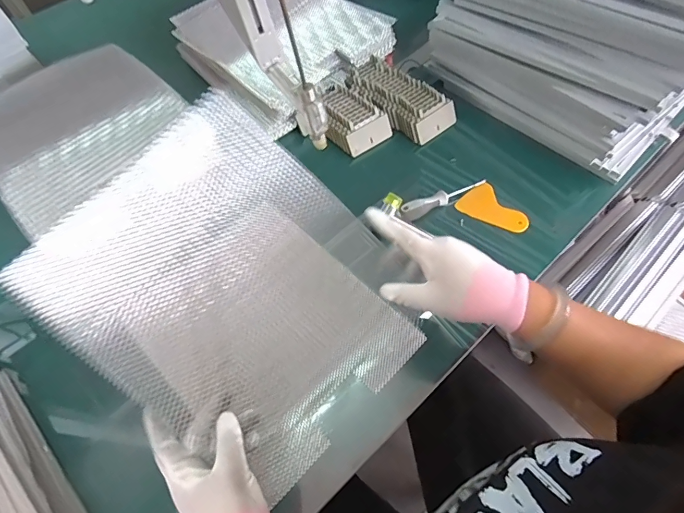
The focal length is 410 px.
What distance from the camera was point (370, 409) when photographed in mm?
669

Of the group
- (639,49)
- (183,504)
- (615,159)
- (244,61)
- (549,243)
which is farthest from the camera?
(549,243)

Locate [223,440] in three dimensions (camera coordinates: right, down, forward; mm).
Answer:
(-106, 165, 364)

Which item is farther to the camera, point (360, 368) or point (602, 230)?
point (602, 230)

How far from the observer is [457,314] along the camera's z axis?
1.341 feet

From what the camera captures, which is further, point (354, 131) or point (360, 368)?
point (354, 131)

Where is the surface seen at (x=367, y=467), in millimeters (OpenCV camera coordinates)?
(65, 543, 1048)

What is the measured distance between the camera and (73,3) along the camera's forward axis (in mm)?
948

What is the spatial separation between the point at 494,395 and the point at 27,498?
0.65 meters

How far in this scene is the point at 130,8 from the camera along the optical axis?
991mm

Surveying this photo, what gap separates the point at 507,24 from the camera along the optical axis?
0.57 m

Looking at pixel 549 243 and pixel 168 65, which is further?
pixel 168 65

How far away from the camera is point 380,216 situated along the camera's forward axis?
0.42 m

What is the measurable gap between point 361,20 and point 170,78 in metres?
0.62

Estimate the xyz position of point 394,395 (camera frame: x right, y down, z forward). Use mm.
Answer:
(87, 231, 675)

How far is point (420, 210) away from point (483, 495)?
0.40 meters

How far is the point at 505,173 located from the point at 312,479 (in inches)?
24.08

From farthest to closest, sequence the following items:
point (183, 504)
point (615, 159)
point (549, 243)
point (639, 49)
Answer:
point (549, 243)
point (615, 159)
point (639, 49)
point (183, 504)

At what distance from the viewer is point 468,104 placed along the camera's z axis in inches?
28.86

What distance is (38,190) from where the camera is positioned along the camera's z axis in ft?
1.82

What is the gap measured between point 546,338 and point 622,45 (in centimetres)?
37.8

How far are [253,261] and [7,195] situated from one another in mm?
350

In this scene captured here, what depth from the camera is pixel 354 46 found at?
2.327ft
